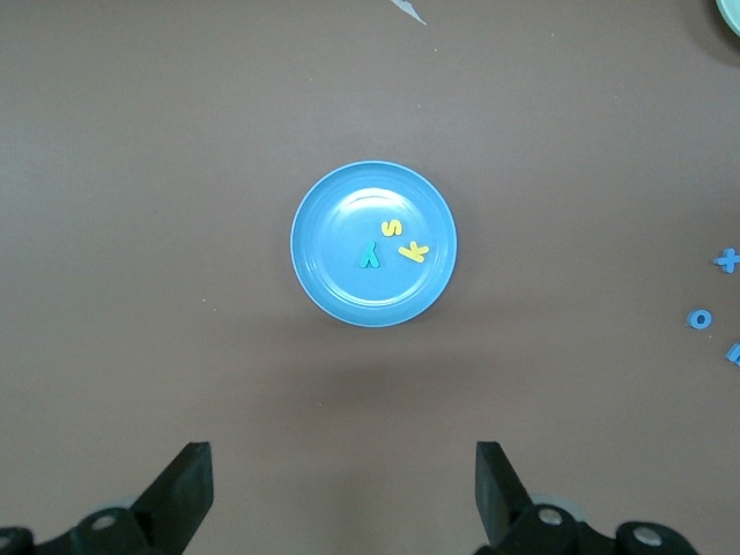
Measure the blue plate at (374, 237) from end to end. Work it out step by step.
Physical size ~ 19.6 cm
Opposite edges: (374, 161), (374, 326)
Apparent size = 326 - 161 = 165 px
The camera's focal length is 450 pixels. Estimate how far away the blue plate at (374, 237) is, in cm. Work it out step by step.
Depth = focal length * physical size / apparent size = 450 * 19.6 / 165 = 53.5 cm
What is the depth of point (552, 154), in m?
0.535
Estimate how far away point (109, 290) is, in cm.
57.2
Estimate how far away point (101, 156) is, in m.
0.548
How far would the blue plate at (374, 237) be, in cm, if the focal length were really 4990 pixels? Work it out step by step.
Depth = focal length * physical size / apparent size = 4990 * 19.6 / 165 = 592.8 cm
